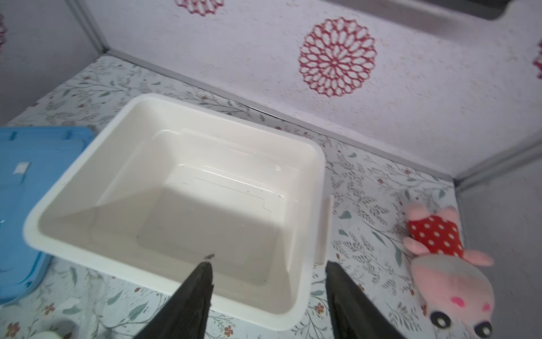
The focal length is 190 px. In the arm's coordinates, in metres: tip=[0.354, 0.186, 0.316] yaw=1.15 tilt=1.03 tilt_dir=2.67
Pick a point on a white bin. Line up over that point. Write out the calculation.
White bin: pixel (189, 184)
Where the gripper would land: (255, 287)
Offset right in the image ~ -0.154 m
Offset up in the image ~ 0.188 m
Image right, in the arm's axes = (cos(yaw), sin(yaw)) = (cos(1.15), sin(1.15)) = (0.408, 0.913)
Image up, in the arm's axes = (-sin(yaw), cos(yaw)) = (-0.913, 0.408)
Move = offset right * image right + offset up * image up = -0.154 * (0.408, 0.913) + 0.188 * (-0.913, 0.408) = (-0.234, -0.064) m
New position = tip + move = (0.354, 0.186) + (-0.234, -0.064) = (0.120, 0.122) m
Length of the move = sqrt((-0.234)**2 + (-0.064)**2) = 0.243 m
Lined up to begin with (within 0.02 m)? 0.243 >= 0.02, so no
